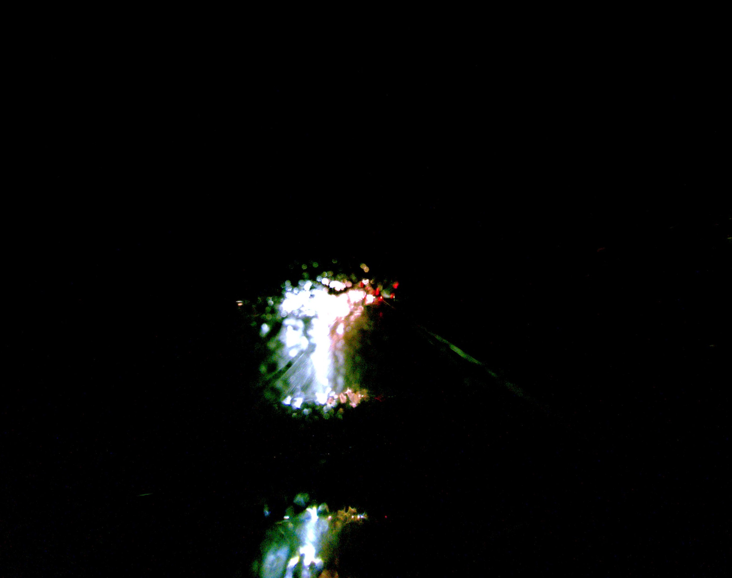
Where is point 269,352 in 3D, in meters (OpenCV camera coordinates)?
(-2.53, 1.59, 6.81)

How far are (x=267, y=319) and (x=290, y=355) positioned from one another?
28.0ft

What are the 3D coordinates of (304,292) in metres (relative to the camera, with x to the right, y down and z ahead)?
(-3.85, 0.29, 15.78)

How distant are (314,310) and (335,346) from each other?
8700 mm

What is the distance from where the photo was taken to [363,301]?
2261 cm

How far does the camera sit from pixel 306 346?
7038 millimetres

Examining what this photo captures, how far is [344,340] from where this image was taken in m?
8.21

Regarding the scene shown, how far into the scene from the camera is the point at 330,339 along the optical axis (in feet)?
27.8

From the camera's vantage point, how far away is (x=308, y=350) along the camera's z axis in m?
6.86

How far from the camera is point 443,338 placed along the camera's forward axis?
8.06 metres

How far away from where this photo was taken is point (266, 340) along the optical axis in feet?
27.1

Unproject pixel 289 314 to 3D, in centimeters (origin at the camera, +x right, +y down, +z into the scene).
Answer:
(-466, 154, 1556)

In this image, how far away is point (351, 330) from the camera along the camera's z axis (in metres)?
10.2

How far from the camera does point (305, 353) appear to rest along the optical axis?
6.56 meters
